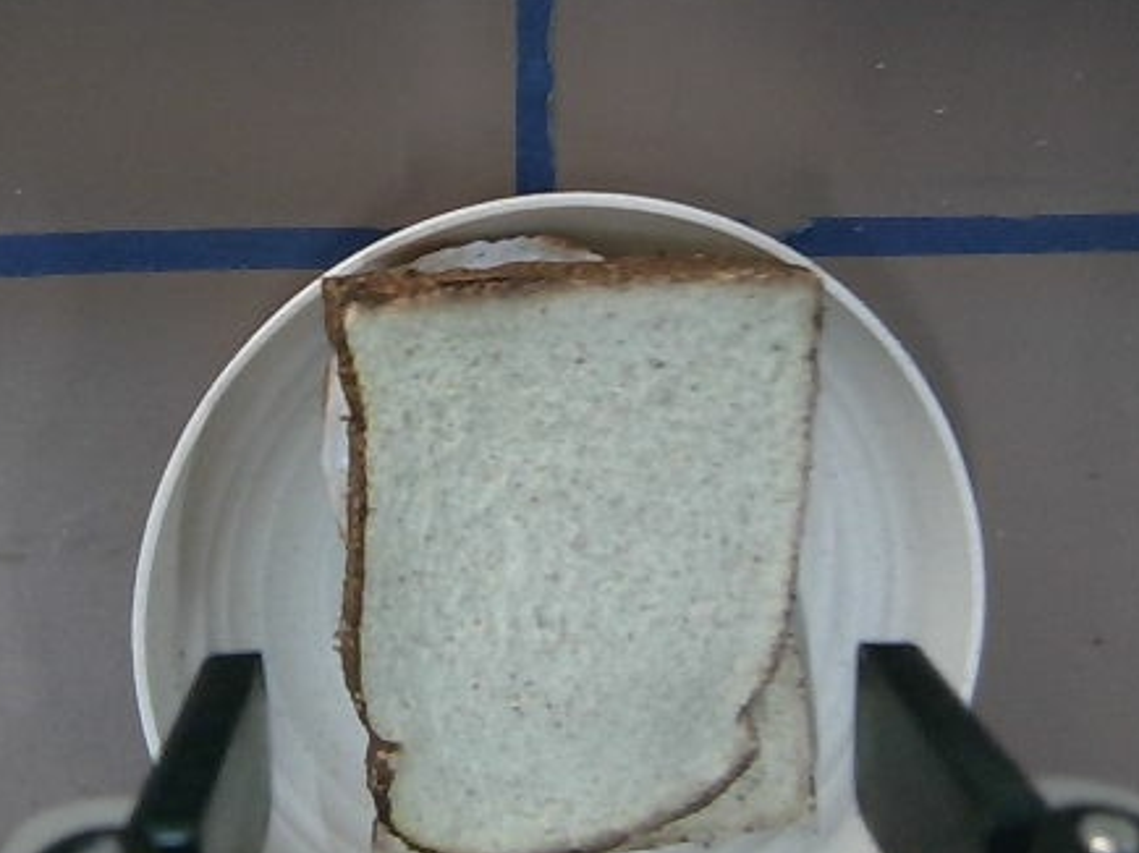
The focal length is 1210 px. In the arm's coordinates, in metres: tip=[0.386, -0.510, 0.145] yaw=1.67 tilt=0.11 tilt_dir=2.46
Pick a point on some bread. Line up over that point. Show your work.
Bread: at (566, 548)
Spot straight below the gripper: (491, 534)
Gap right in the picture ≈ 0.017 m
Gap up in the picture ≈ -0.004 m
Picture right, in the arm's axes = (cos(yaw), sin(yaw)) = (cos(1.67), sin(1.67)) = (-0.099, 0.995)
Picture up, in the arm's axes = (-sin(yaw), cos(yaw)) = (-0.995, -0.099)
Move = gap right × picture right + gap up × picture up = 0.017 × (-0.099, 0.995) + (-0.004) × (-0.995, -0.099) = (0.002, 0.017) m
Target = tip + move = (0.386, -0.510) + (0.002, 0.017) = (0.388, -0.493) m
Distance to move = √(0.002² + 0.017²) = 0.017 m
Lined up to begin with (within 0.02 m)? 0.017 < 0.02, so yes
